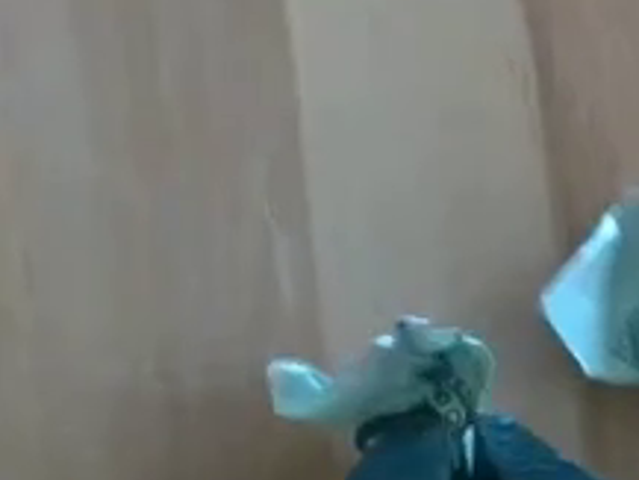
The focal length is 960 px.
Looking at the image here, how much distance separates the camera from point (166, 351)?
0.398 ft

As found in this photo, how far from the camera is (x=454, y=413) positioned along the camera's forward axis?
4.19 inches

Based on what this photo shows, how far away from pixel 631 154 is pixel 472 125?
0.02 meters

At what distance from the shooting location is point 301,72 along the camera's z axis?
127 millimetres

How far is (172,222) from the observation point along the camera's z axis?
0.12m

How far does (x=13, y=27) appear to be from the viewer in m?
0.13

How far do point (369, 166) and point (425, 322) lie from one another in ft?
0.07

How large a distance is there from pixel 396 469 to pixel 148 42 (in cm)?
6.8

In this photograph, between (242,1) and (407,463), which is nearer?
(407,463)

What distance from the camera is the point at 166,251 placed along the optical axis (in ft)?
0.41

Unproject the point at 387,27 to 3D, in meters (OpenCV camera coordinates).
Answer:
(0.009, -0.028, 0.128)

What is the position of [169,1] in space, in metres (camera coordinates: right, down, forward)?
(-0.019, -0.031, 0.129)

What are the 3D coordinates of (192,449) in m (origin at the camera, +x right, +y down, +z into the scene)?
(-0.016, 0.026, 0.119)

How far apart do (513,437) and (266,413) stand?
0.04 meters

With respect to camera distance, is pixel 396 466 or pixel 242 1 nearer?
pixel 396 466

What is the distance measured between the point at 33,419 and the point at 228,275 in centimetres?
3.0

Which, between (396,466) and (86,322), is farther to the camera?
(86,322)

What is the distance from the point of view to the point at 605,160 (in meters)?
0.12

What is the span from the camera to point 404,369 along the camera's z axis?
0.355ft

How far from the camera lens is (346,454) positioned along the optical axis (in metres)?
0.12
